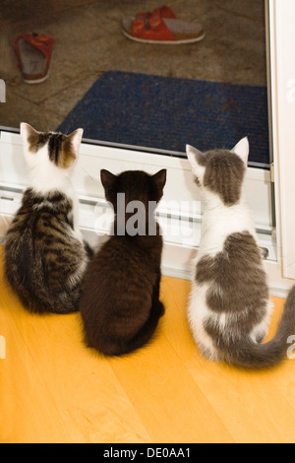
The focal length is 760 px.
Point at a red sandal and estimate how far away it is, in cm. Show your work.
Position in the image: (161, 28)
Opposite edges: (122, 25), (204, 33)
Size in the image = sqrt((204 - 122)^2 + (33 - 25)^2) = 82 px
True size ≈ 25.3 cm
Distance from the camera = focal length * true size / size in the image = 760 * 25.3 / 82 = 234.5 cm
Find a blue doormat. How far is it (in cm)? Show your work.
Position in the image: (172, 113)
Opposite edges: (74, 107), (266, 119)
Size in the image = sqrt((266 - 74)^2 + (119 - 107)^2) = 192 px
True size ≈ 56.6 cm
Distance from the camera = focal length * true size / size in the image = 760 * 56.6 / 192 = 224.0 cm
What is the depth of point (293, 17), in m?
1.637
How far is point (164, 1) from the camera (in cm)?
236.0
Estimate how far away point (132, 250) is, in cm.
171.1
